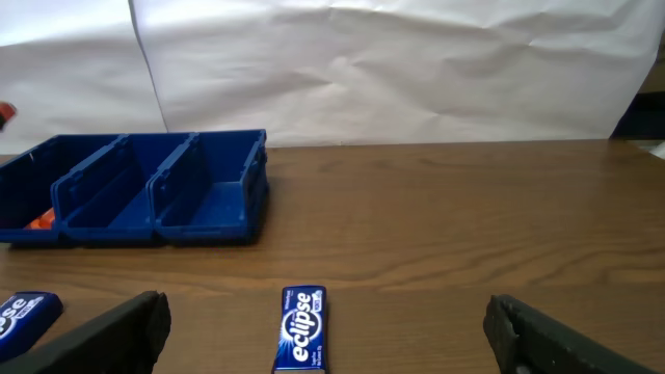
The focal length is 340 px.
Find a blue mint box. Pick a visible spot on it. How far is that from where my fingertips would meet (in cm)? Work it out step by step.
Where the fingertips would meet: at (331, 294), depth ≈ 9.9 cm
Blue mint box: at (301, 349), depth ≈ 24.6 cm
Ahead = object depth − fingertip depth = 24.6 − 9.9 = 14.7 cm
Right of the fingertips ≈ -2.1 cm
Down from the fingertips ≈ 8.5 cm
Total distance = √(ahead² + right² + down²) = √(14.7² + (-2.1)² + 8.5²) = 17.1 cm
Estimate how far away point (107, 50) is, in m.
0.521
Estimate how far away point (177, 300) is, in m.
0.315
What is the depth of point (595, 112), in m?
0.579
